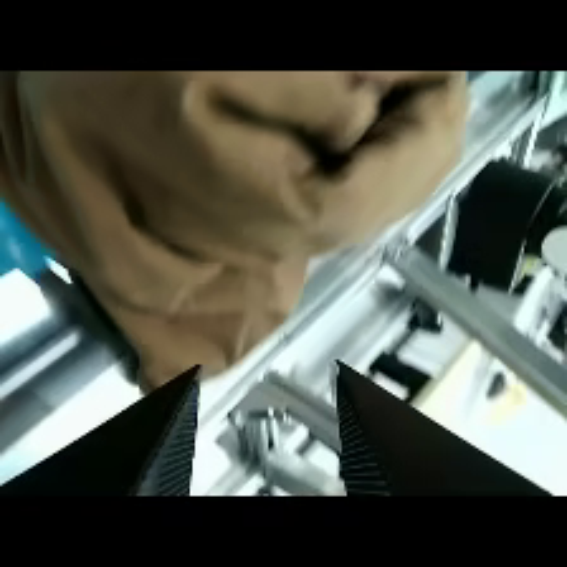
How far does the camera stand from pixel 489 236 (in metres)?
0.623

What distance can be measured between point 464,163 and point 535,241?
106mm

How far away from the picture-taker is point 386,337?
25.14 inches

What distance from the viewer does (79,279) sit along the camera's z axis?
0.939 feet

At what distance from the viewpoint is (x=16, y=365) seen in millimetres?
278

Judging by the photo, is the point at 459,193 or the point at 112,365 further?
the point at 459,193

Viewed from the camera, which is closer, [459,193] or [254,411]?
[254,411]

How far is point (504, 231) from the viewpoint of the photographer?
60.8cm

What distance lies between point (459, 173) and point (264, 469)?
1.139 feet

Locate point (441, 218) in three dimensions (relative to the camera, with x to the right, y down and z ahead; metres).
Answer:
(0.177, -0.074, 0.607)

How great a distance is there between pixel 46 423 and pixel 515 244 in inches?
18.97

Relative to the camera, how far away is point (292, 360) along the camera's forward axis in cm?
47.1

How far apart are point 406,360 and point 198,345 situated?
478mm

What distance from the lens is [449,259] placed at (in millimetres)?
670

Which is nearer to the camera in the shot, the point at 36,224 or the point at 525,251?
the point at 36,224

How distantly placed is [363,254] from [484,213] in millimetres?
178

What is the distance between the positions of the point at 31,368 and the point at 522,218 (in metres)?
0.486

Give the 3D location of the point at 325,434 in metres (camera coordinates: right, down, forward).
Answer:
(0.041, 0.094, 0.406)

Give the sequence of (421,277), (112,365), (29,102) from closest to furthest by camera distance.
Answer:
(29,102)
(112,365)
(421,277)

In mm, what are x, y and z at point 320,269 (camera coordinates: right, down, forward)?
(44, -19, 478)

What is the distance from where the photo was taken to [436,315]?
2.161ft

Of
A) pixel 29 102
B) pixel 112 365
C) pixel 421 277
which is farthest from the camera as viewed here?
pixel 421 277

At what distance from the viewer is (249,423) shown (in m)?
0.429
